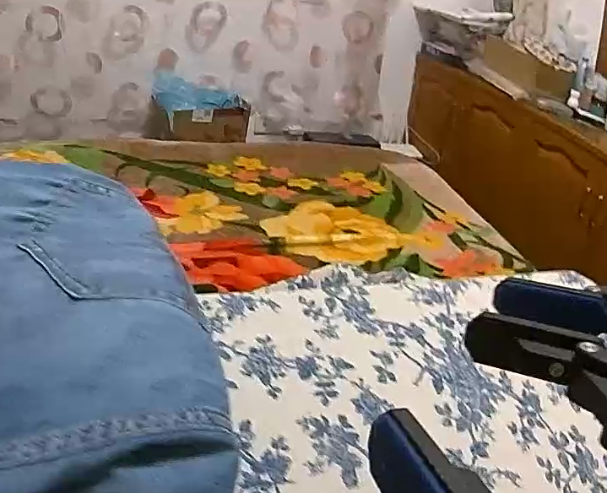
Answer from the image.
> Which object, the wooden cabinet at (x=568, y=193) or the blue jeans at (x=54, y=363), has more distance to the camera?
The wooden cabinet
> How far off is the bright flower blanket at (x=317, y=219) from the wooden cabinet at (x=568, y=193)? Report lengths in cm.
95.0 cm
> Let me know the depth of pixel (x=466, y=110). Report lengths in cm.
198.5 cm
